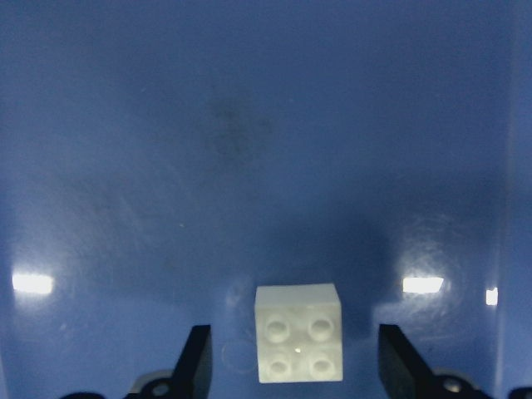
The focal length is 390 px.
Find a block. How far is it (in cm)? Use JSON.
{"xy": [298, 317], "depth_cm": 14.7}
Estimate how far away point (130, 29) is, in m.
0.148
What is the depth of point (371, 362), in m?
0.171
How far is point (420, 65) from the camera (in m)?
0.147
